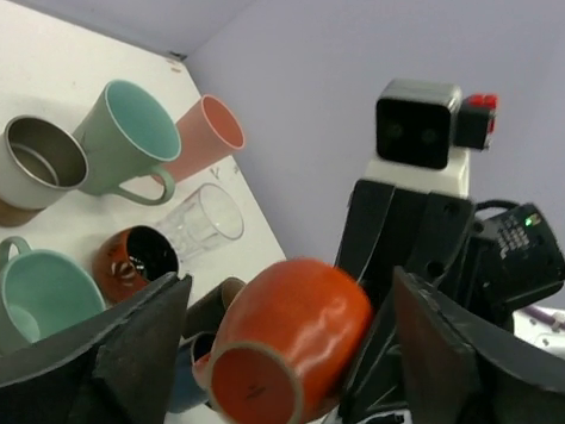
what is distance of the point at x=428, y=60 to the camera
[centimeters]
Approximately 80.8 centimeters.
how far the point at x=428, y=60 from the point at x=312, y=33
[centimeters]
Best guess: 22.8 centimeters.
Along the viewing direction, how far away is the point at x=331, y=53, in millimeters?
879 millimeters or so.
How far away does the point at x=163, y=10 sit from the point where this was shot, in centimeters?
Estimated at 83.0 centimeters.
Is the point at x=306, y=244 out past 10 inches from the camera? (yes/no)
yes
